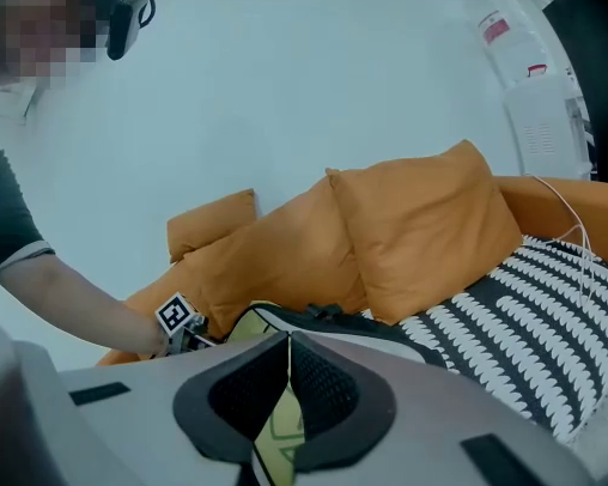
Input: Range to the surface at (269, 126) (metres)? Leave out the unit.
Output: 0.539
Input: the surface at (407, 180) or the surface at (272, 129) nearer to camera
Output: surface at (407, 180)
Input: which is nearer, the surface at (228, 99) or the surface at (279, 255)
Output: surface at (279, 255)
Input: Identify the one closer to the camera: the surface at (207, 364) or the surface at (324, 226).
Output: surface at (207, 364)
Input: Any idea how far the surface at (269, 126) is from the surface at (228, 99) (metres)? Leave out the unit.
Output: 0.195
